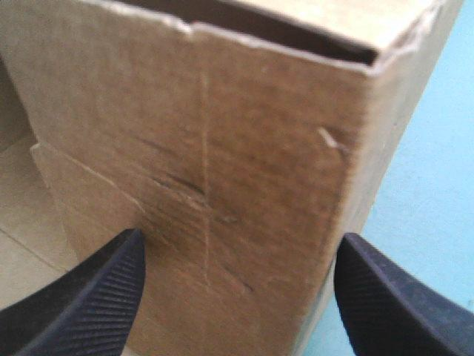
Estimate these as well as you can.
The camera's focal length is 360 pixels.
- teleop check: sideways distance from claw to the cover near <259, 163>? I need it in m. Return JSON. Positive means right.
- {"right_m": 0.004}
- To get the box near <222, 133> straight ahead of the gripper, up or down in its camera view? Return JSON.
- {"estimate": "up"}
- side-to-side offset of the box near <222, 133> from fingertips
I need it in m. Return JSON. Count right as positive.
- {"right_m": -0.004}
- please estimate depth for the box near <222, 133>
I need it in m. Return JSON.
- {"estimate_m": 0.082}
